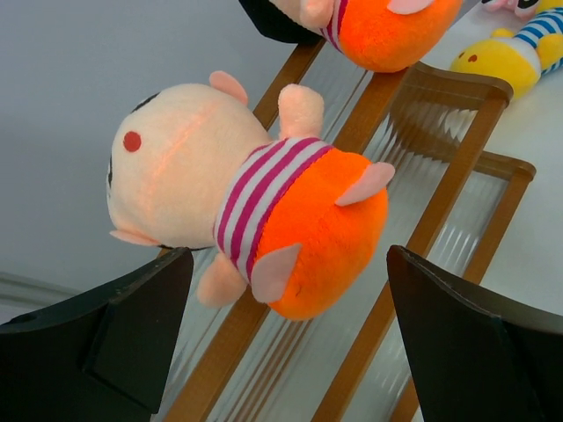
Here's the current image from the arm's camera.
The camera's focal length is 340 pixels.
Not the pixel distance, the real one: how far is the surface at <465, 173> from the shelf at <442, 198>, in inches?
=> 1.3 inches.
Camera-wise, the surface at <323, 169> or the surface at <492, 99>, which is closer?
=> The surface at <323, 169>.
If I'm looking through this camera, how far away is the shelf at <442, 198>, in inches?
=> 12.9 inches.
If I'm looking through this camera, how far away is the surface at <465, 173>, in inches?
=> 12.9 inches.
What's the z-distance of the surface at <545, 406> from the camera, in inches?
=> 2.4 inches.
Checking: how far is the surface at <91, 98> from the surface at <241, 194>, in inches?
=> 13.1 inches.
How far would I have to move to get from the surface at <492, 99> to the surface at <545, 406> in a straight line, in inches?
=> 14.1 inches.
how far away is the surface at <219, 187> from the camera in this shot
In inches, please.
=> 6.5 inches.
